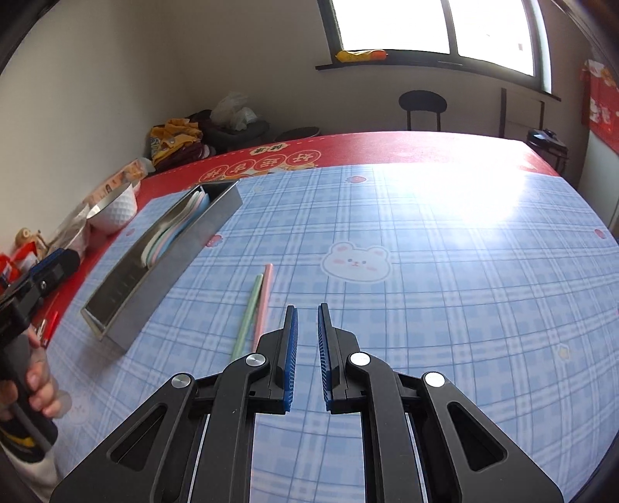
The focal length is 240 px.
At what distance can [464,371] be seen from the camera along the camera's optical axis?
12.6 centimetres

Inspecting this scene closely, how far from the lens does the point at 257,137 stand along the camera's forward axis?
105.3 cm

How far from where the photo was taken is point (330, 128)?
1.134m

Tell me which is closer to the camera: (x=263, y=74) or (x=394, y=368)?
(x=394, y=368)

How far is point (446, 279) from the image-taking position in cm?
18.6

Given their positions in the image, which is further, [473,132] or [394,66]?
[473,132]

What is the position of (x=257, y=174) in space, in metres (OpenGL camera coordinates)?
(-0.092, 0.160, -0.437)

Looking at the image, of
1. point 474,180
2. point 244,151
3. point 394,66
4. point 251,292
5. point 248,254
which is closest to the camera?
point 251,292

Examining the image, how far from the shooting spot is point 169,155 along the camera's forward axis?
763 millimetres

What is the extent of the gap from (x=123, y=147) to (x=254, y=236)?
95.3 centimetres

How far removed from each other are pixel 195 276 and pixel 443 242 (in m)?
0.277

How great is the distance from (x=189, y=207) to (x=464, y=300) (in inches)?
14.22

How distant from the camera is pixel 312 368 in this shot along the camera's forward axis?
0.521 ft

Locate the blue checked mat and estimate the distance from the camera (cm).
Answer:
[426,240], 22.5 cm

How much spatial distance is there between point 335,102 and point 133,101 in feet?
3.289

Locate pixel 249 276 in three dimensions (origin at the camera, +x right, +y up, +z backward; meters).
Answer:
(-0.057, -0.019, -0.240)

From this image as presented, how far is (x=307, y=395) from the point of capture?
14.5 cm

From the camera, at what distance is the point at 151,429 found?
0.147 ft
